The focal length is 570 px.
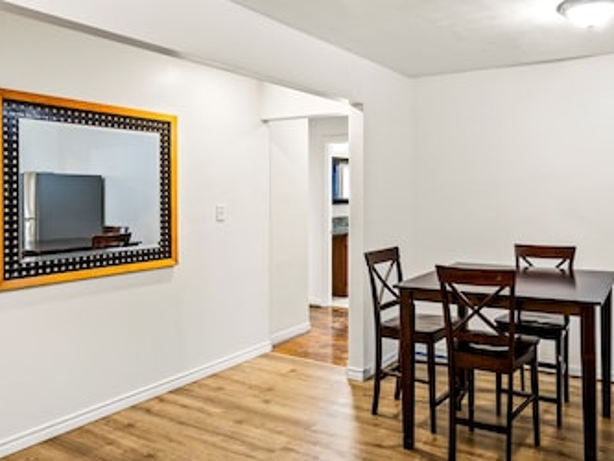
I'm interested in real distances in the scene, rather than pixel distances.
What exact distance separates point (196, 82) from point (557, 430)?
335 centimetres

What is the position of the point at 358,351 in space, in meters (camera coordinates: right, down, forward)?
(0.40, 0.89, 4.24)

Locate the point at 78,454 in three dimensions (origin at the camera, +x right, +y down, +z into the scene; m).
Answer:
(-1.20, 1.19, 3.25)

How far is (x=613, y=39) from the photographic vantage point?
3.43 meters

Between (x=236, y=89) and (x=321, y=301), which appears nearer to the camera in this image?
(x=236, y=89)

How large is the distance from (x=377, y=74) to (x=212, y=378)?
2.60 m

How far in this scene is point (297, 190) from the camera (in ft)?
17.8

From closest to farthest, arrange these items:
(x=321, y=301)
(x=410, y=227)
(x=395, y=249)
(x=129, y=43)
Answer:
(x=129, y=43) < (x=395, y=249) < (x=410, y=227) < (x=321, y=301)

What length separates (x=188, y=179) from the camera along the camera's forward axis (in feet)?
13.9

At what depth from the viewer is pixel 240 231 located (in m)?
4.69

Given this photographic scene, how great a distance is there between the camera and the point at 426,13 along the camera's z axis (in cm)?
305

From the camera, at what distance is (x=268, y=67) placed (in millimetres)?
3203

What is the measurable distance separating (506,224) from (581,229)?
0.57m

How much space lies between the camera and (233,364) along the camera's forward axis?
4.64m

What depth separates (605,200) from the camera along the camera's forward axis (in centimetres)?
388

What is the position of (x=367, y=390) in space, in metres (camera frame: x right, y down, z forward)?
(0.44, 1.11, 4.03)

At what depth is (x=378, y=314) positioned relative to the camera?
12.1 ft

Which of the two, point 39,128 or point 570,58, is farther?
point 570,58

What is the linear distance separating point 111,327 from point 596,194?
3434 mm

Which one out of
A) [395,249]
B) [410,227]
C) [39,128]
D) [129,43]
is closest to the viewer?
[129,43]

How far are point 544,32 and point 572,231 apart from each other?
4.94 feet

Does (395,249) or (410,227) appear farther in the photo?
(410,227)

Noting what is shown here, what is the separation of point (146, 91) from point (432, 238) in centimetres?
250
